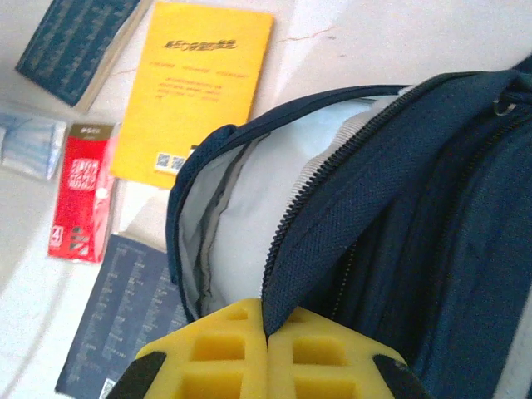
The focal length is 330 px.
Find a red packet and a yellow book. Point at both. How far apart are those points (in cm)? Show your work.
Red packet: pixel (78, 234), depth ~ 37.7 cm
Yellow book: pixel (194, 86), depth ~ 35.4 cm
Gap across the image ~ 21.6 cm
Depth gap = 37.7 - 35.4 = 2.3 cm
Straight-line distance = sqrt(gap across the image**2 + depth gap**2) = sqrt(21.6**2 + 2.3**2) = 21.7 cm
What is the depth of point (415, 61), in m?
0.322
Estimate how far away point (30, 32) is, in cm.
42.7
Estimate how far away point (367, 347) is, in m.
0.066
